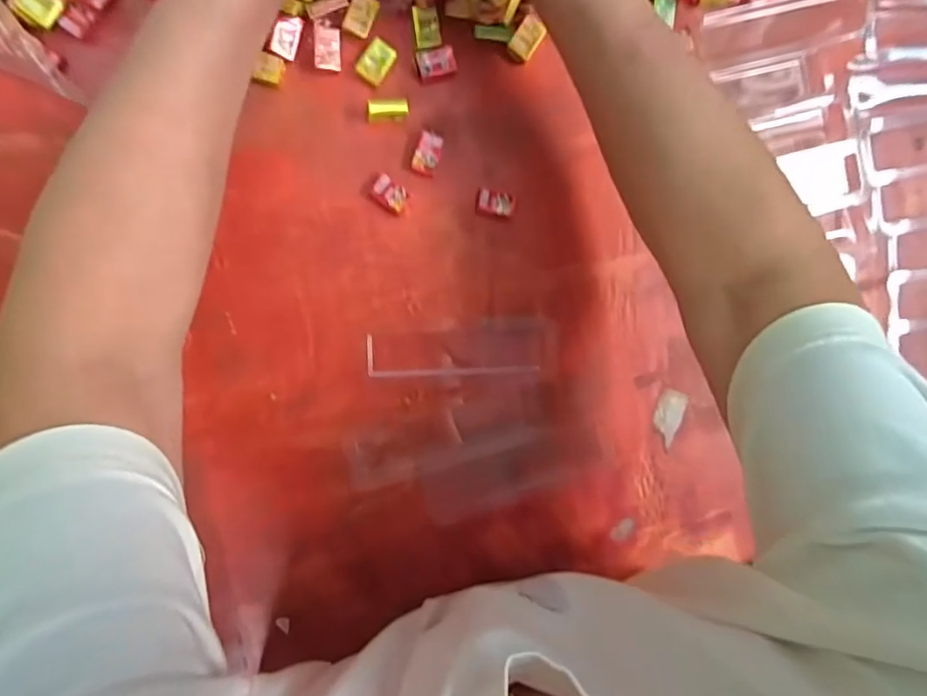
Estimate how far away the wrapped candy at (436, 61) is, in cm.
34.1
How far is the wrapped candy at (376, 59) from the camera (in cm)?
33.5
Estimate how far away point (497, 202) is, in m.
0.352
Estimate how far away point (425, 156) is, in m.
0.343
